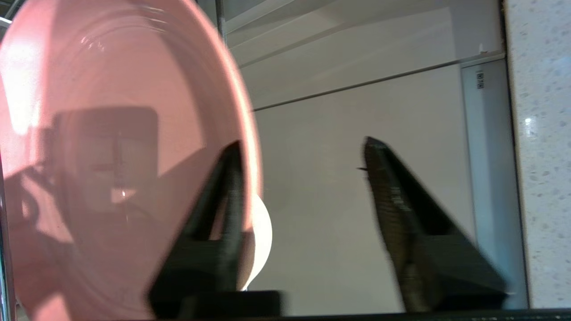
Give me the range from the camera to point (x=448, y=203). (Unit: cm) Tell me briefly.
About 28.4 centimetres from the camera.
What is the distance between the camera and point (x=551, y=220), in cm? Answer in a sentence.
It's roughly 22.5 centimetres from the lens.
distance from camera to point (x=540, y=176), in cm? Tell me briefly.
22.9 centimetres or so.
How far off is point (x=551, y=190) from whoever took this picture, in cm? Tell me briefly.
Approximately 22.5 centimetres.
